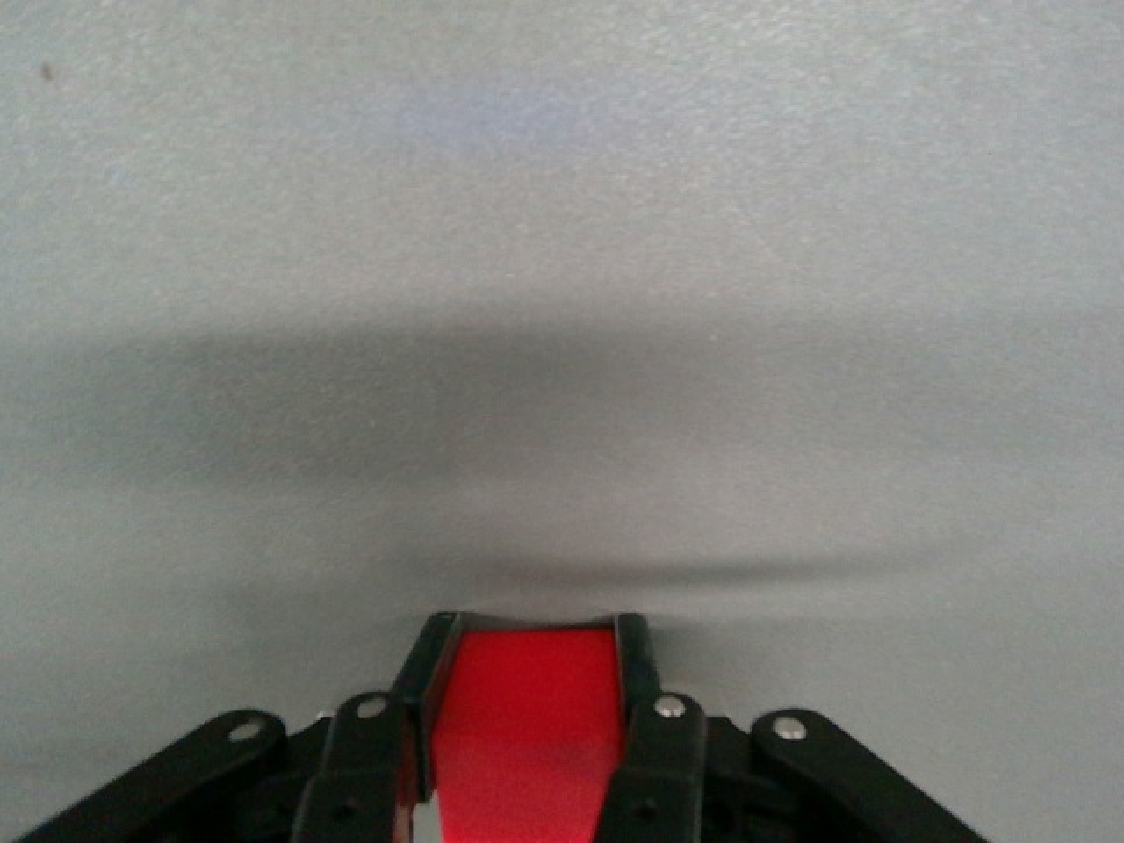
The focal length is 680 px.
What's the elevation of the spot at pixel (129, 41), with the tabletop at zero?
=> About 0.000 meters
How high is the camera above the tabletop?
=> About 0.136 meters
